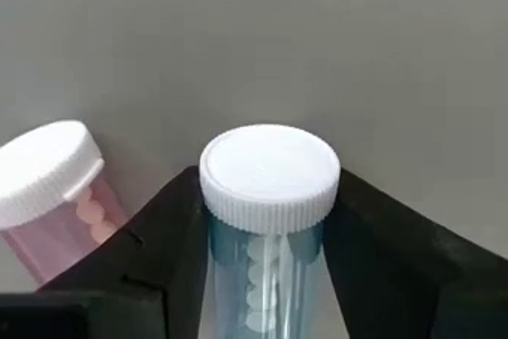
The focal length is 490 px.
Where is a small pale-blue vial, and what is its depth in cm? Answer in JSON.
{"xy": [269, 166], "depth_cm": 9.1}
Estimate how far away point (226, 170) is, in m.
0.090
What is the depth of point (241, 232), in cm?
9.0
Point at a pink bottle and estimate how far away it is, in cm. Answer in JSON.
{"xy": [38, 193], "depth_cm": 8.8}
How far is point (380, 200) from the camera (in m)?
0.085
